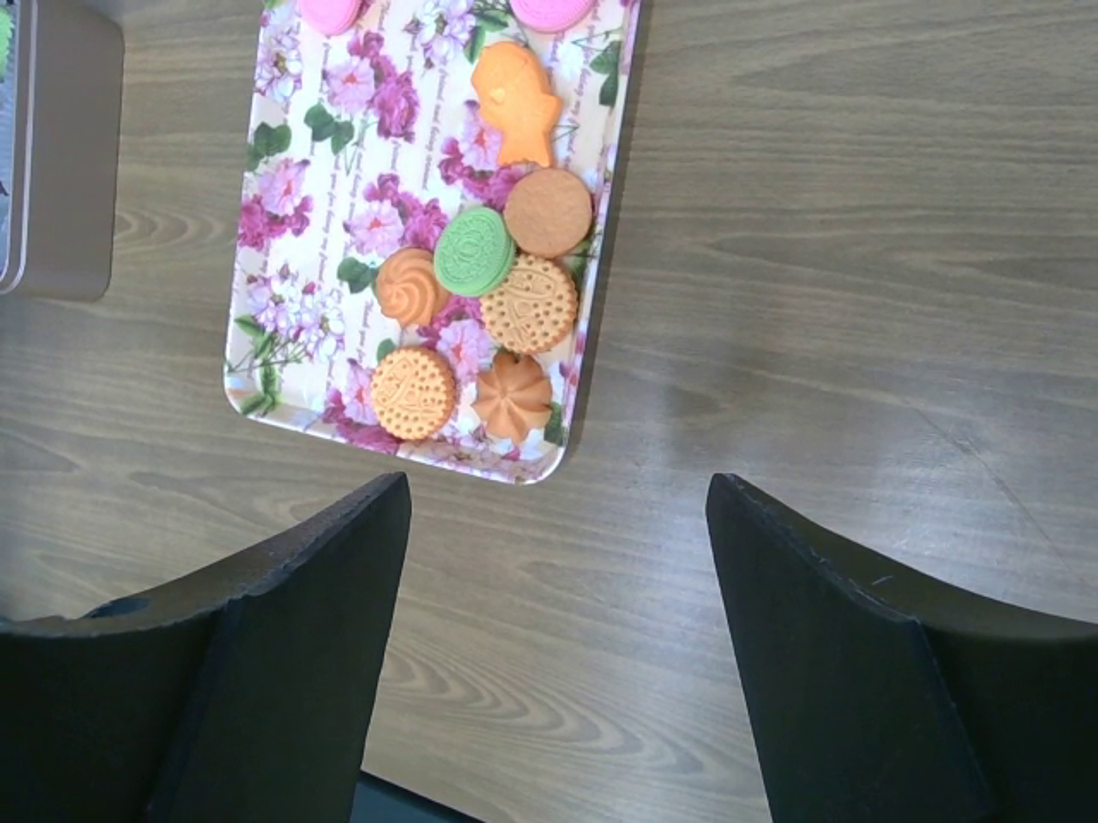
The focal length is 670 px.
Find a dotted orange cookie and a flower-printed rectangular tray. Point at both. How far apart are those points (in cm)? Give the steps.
Dotted orange cookie: pixel (414, 390), depth ≈ 34.2 cm
Flower-printed rectangular tray: pixel (371, 146), depth ≈ 35.6 cm
Difference across the image ≈ 13.3 cm
Depth difference = 35.6 − 34.2 = 1.4 cm
Distance = √(difference across the image² + depth difference²) = √(13.3² + 1.4²) = 13.4 cm
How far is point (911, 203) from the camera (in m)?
0.272
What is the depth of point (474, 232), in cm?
32.1
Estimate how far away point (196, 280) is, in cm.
41.1
